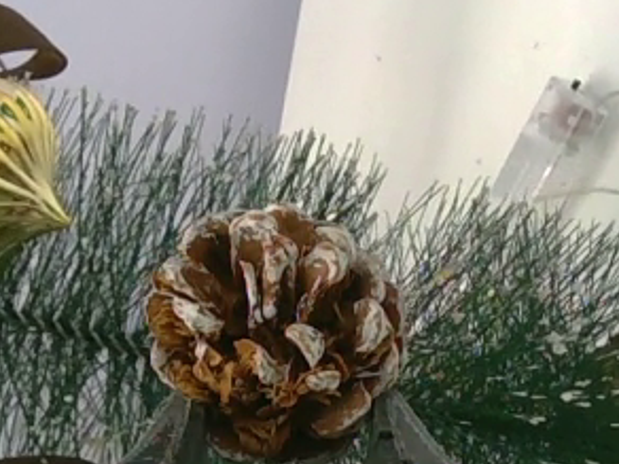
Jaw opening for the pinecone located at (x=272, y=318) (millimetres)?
approximately 41 millimetres
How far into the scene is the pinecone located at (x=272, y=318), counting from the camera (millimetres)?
approximately 130 millimetres
